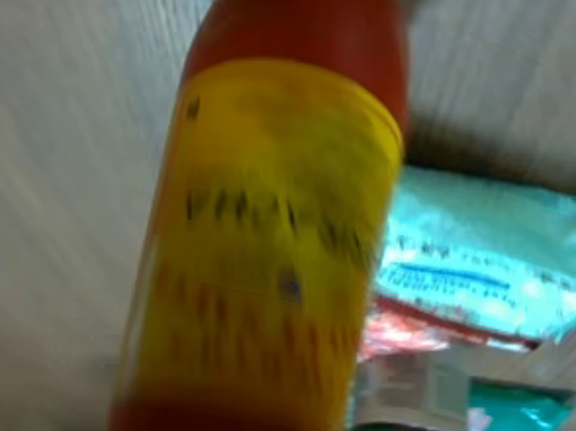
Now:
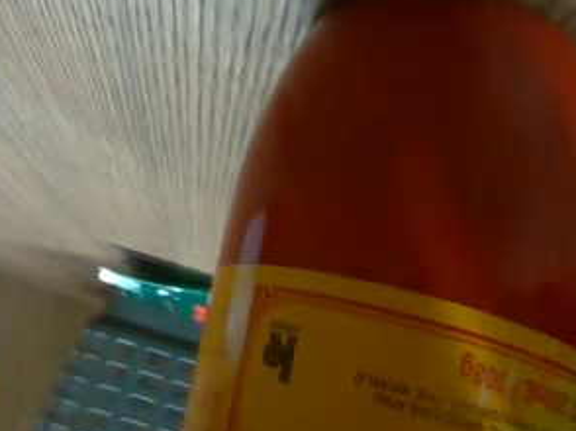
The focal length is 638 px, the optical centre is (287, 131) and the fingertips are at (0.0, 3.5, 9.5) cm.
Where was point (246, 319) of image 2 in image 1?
[179, 109]
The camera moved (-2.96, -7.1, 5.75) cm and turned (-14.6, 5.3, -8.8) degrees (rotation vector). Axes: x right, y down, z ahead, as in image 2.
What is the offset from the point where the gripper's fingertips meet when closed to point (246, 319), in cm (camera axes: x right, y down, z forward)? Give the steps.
In image 1: (179, 109)
Lens distortion: small
Without the rotation = (179, 109) rotated by (14.6, -5.3, 8.8) degrees = (129, -83)
Disparity in y = -83 - 319 = -402 px
Pixels from centre = -83 - 131 = -214 px
Depth = (focal length · move down - pixels from centre · move ahead) / disparity = (638 · (-7.1) - (-214) · 5.75) / (-402) = (-4529.8 - (-1230.5)) / (-402) = -3299.3 / (-402) = 8.2 cm
Right of the camera = (x - centre x) · depth / focal length = (246 - 287) · 8.2 / 638 = -0.5 cm
Down from the camera = (y - centre y) · depth / focal length = (319 - 131) · 8.2 / 638 = 2.4 cm
From the fingertips = (right, down, depth) - fingertips = (-0.5, 2.4, 8.2) - (0.0, 3.5, 9.5) = (-0.5, -1.1, -1.3) cm
Would the fingertips close on that exact spot? maybe
